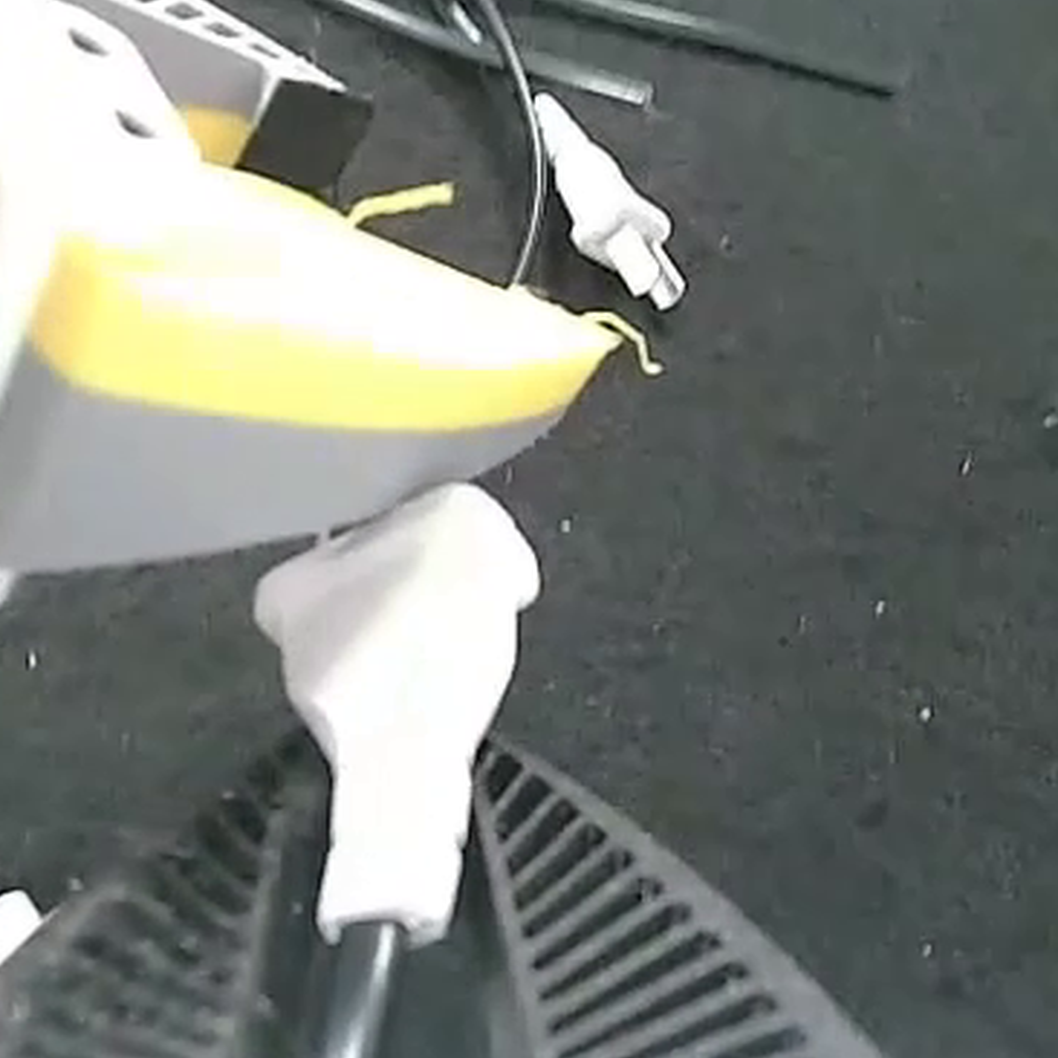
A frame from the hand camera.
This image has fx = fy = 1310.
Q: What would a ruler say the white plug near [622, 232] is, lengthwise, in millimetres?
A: around 41 millimetres
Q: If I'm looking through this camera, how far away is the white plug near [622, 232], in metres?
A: around 0.266 metres
